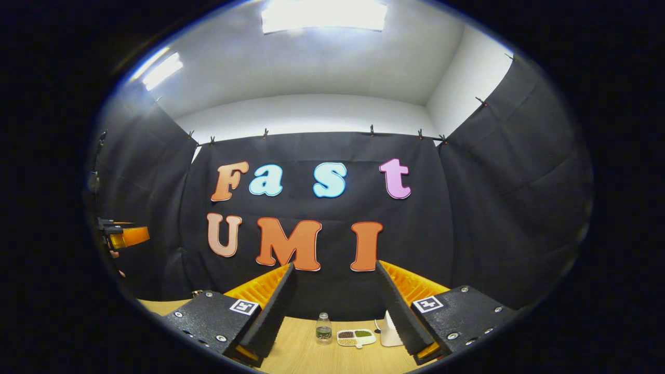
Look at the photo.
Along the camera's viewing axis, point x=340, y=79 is 191 centimetres out.
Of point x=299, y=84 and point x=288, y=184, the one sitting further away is point x=299, y=84.
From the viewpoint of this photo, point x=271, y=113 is 192 centimetres away.
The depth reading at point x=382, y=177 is 91 centimetres.
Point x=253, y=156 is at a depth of 95 centimetres.
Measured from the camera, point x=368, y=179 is 90 centimetres away.
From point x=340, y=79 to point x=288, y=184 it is 210 centimetres.
